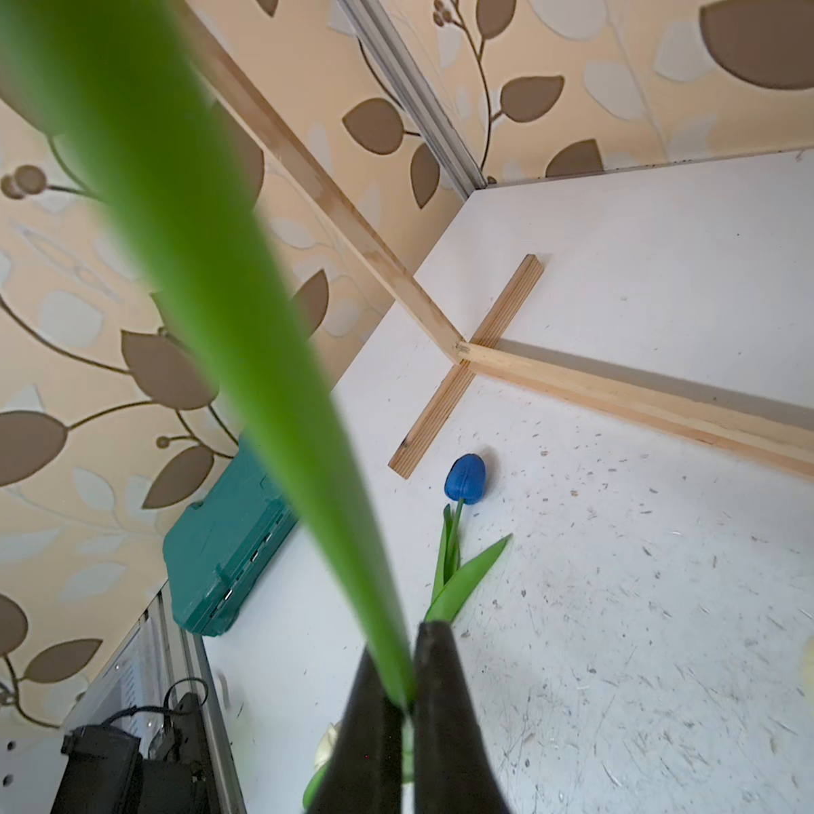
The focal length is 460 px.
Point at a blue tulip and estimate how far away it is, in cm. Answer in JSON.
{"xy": [465, 480], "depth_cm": 39.0}
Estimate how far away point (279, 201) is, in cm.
61.7
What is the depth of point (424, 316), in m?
0.436
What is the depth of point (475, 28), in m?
0.506
